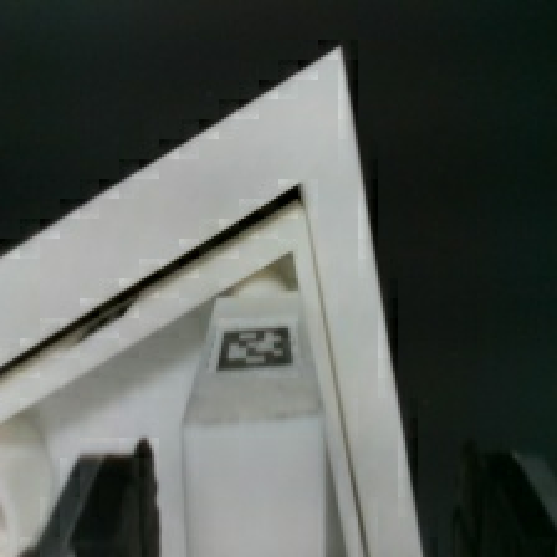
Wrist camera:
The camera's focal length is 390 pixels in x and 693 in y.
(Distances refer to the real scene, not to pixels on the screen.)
The distance of pixel 304,404 from pixel 409,486 is about 8.2 centimeters.
The distance between the lens and pixel 498,113 is 16.4 centimeters.
The camera is separated from pixel 304,404 by 8.6 centimeters.
Looking through the camera, pixel 486,307 is about 17.4 centimeters away.
